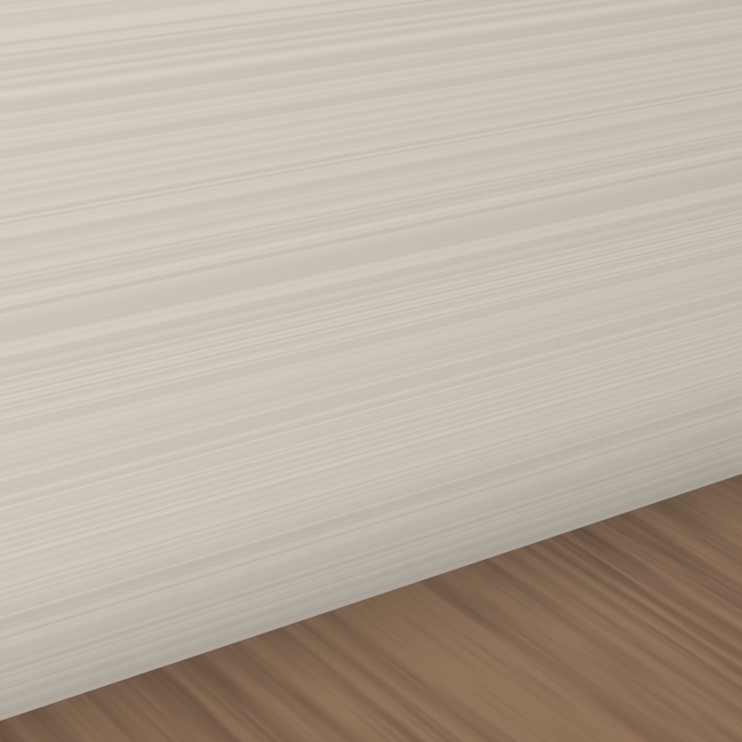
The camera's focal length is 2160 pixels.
Question: Can you tell how far point column 119, row 28 is from the camera? Use inches. Return JSON.
Answer: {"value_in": 16.2}

Question: Could you tell me how far apart point column 646, row 463 and point column 687, row 144 really are? Use inches. Return JSON.
Answer: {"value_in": 3.3}

Question: is point column 381, row 205 behind point column 646, row 463 depth-wise
Return JSON.
Answer: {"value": false}

Question: Depth reading at point column 699, row 7? Use inches. Return JSON.
Answer: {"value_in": 20.1}

Question: dist point column 214, row 704 to point column 311, row 236? Use inches. Return JSON.
Answer: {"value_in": 4.0}

Question: Guess how far point column 687, row 144 is from the lens. Use inches. Return JSON.
Answer: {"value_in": 20.6}

Question: What is the depth value of point column 214, row 704? Use inches. Return JSON.
Answer: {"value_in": 17.9}

Question: Where along the depth axis is point column 311, row 236, counting from the camera? Use inches. Return JSON.
Answer: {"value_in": 18.0}

